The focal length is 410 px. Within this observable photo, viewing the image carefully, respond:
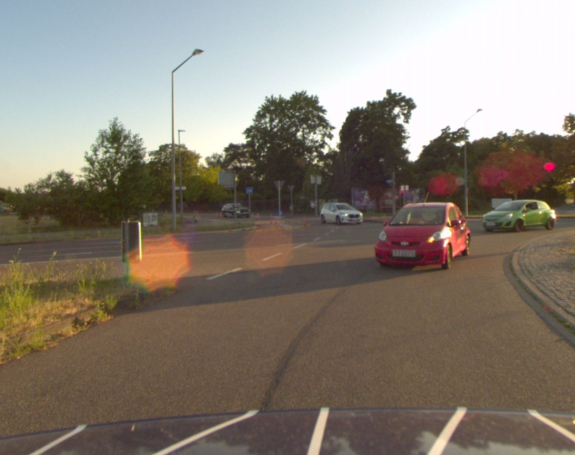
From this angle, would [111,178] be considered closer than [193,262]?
No

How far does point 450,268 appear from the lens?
8.77 m

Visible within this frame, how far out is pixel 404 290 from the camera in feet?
23.8

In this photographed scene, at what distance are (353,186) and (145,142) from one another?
27.1 meters

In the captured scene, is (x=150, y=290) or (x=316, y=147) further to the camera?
(x=316, y=147)

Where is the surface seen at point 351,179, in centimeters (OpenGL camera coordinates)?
(871, 638, -5275)

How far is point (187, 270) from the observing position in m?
10.8

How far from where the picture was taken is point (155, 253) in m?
15.1

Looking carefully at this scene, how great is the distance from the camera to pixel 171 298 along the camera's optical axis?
24.9 feet

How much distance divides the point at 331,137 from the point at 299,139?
7971 millimetres

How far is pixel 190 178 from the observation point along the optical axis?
81115 millimetres

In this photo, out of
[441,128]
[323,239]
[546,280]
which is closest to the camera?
[546,280]

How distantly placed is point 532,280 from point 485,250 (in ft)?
16.8

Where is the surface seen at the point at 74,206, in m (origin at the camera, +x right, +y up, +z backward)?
(-13.44, 1.42, -27.29)

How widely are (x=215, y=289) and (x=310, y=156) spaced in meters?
62.0

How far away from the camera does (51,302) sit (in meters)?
6.74

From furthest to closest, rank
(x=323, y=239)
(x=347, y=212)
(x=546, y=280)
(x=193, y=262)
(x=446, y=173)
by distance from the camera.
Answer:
(x=446, y=173) > (x=347, y=212) > (x=323, y=239) > (x=193, y=262) > (x=546, y=280)

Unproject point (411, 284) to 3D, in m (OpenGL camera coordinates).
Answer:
(2.44, -1.11, -7.76)

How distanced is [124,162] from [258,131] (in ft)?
140

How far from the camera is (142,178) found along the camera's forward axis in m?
30.0

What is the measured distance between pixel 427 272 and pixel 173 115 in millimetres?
19853

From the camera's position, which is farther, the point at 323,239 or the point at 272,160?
the point at 272,160

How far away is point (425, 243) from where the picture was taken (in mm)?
8762
